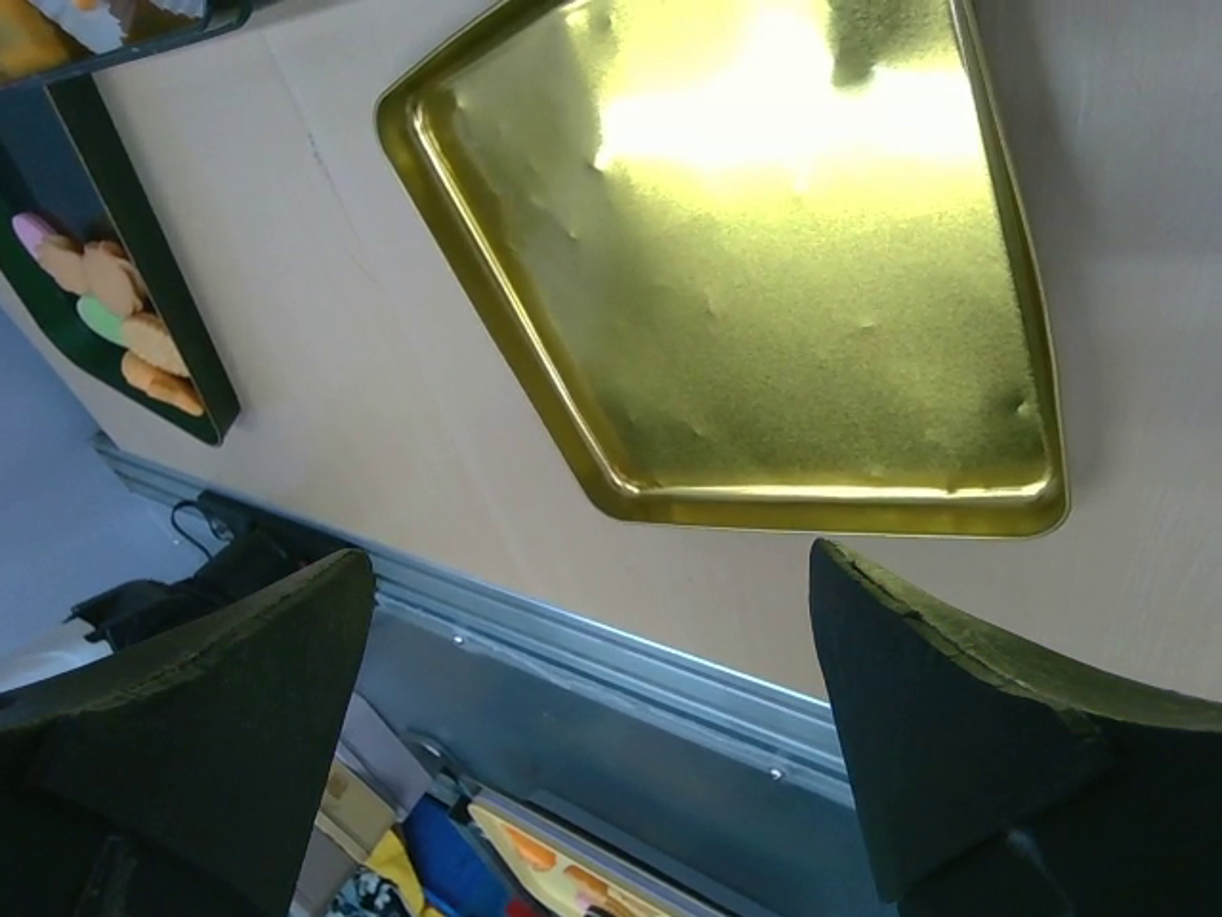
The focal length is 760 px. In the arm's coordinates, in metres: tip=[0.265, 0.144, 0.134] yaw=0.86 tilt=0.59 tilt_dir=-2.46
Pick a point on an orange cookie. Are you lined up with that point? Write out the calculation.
Orange cookie: pixel (111, 277)
Going straight down, the gripper lands at: (805, 307)
Offset right in the picture ≈ -0.373 m
Offset up in the picture ≈ -0.089 m (as if seen from straight overhead; perspective puts the point's pixel above the landing spot)
Picture right, in the arm's axes = (cos(yaw), sin(yaw)) = (cos(0.86), sin(0.86)) = (0.652, 0.758)
Picture up, in the arm's axes = (-sin(yaw), cos(yaw)) = (-0.758, 0.652)
Move = offset right × picture right + offset up × picture up = -0.373 × (0.652, 0.758) + (-0.089) × (-0.758, 0.652) = (-0.176, -0.341) m
Goal = tip + move = (0.265, 0.144) + (-0.176, -0.341) = (0.089, -0.197) m
Length of the move = √((-0.176)² + (-0.341)²) = 0.384 m
Lined up (within 0.02 m)? 0.384 ≥ 0.02, so no
